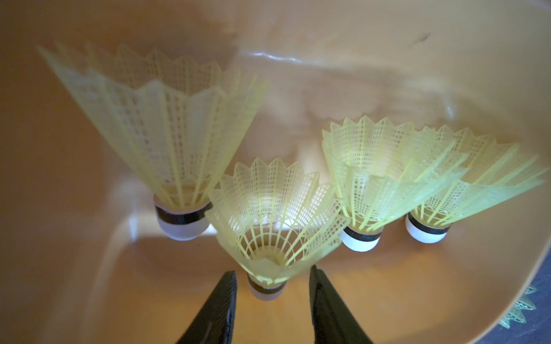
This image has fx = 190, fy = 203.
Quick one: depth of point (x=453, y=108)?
5.3 inches
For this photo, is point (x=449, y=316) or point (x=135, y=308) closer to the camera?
point (x=135, y=308)
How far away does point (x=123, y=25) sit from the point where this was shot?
3.1 inches
